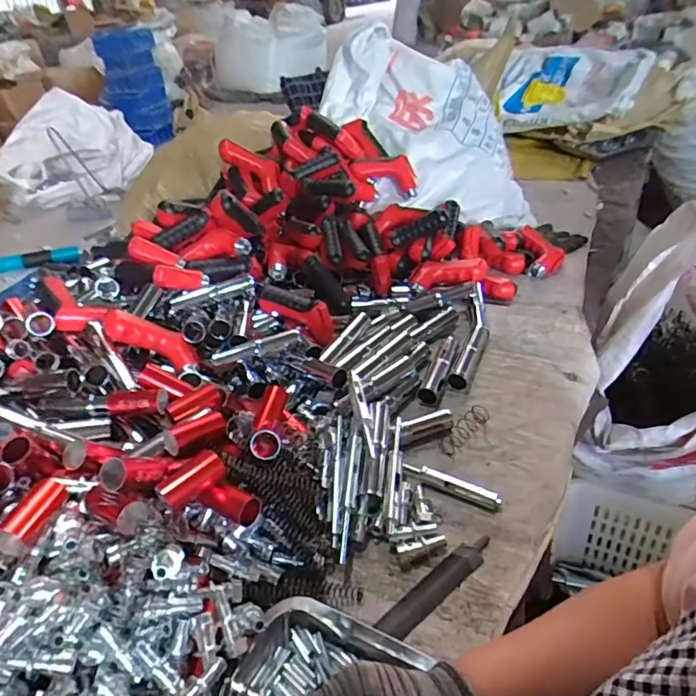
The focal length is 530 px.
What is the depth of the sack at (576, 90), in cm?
146.9
